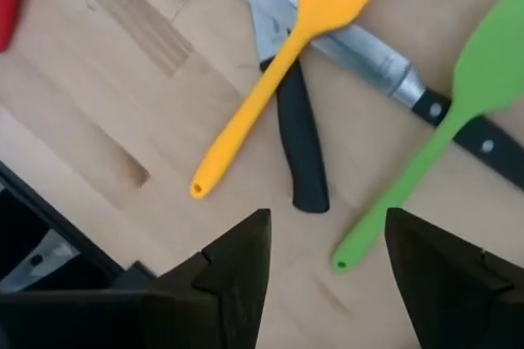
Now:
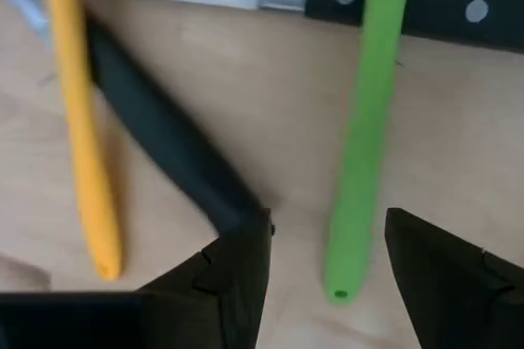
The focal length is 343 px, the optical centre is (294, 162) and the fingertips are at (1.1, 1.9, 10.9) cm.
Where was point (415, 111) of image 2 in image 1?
[436, 180]
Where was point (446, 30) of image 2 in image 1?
[470, 148]
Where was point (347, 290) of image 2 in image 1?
[347, 262]
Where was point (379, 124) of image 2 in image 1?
[419, 177]
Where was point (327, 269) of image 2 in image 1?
[339, 246]
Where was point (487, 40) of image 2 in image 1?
[487, 162]
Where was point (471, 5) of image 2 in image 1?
[486, 141]
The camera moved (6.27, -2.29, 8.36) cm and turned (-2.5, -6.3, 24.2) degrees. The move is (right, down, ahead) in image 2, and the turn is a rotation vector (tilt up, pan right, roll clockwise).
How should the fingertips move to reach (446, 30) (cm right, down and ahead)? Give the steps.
Same point in image 1: (470, 148)
Lens distortion: small
Without the rotation = (470, 148) rotated by (2.5, 6.3, -24.2) degrees = (495, 48)
Disparity in x = 495 - 446 = 49 px
Pixels from centre = 495 - 294 = 201 px
Depth = (focal length * move right - pixels from centre * move ahead) / disparity = (343 * 6.27 - 201 * 8.36) / 49 = (2150.61 - 1680.36) / 49 = 470.25 / 49 = 9.6 cm
Right of the camera = (x - centre x) * depth / focal length = (446 - 294) * 9.6 / 343 = 4.3 cm
Down from the camera = (y - centre y) * depth / focal length = (30 - 162) * 9.6 / 343 = -3.7 cm
From the fingertips = (right, down, depth) - fingertips = (4.3, -3.7, 9.6) - (1.1, 1.9, 10.9) = (3.2, -5.6, -1.3) cm
Is that point where the fingertips would close? no
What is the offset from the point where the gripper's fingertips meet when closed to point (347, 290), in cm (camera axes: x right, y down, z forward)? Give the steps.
Same point in image 1: (347, 262)
Lens distortion: small
Without the rotation = (347, 262) rotated by (2.5, 6.3, -24.2) degrees = (419, 210)
Disparity in y = 210 - 290 = -80 px
Pixels from centre = 210 - 162 = 48 px
Depth = (focal length * move down - pixels from centre * move ahead) / disparity = (343 * (-2.29) - 48 * 8.36) / (-80) = (-785.47 - 401.28) / (-80) = -1186.75 / (-80) = 14.8 cm
Right of the camera = (x - centre x) * depth / focal length = (347 - 294) * 14.8 / 343 = 2.3 cm
Down from the camera = (y - centre y) * depth / focal length = (290 - 162) * 14.8 / 343 = 5.5 cm
From the fingertips = (right, down, depth) - fingertips = (2.3, 5.5, 14.8) - (1.1, 1.9, 10.9) = (1.2, 3.6, 3.9) cm
Is that point where the fingertips would close? no
